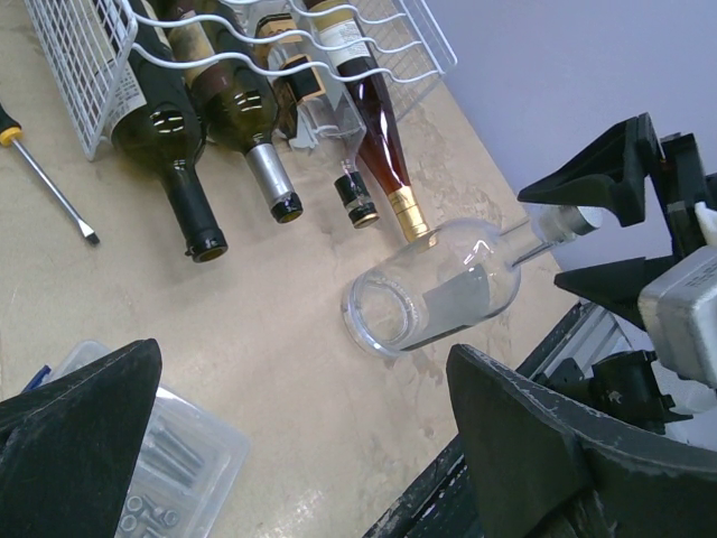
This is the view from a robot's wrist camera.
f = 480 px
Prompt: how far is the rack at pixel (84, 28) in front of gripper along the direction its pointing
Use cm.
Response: 29.3 cm.

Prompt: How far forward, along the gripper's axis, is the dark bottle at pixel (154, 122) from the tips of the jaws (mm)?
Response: 248 mm.

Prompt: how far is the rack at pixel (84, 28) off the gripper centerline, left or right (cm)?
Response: 17.4 cm to the left.

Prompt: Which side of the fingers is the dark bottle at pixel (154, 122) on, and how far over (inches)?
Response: 4.9 in to the left.

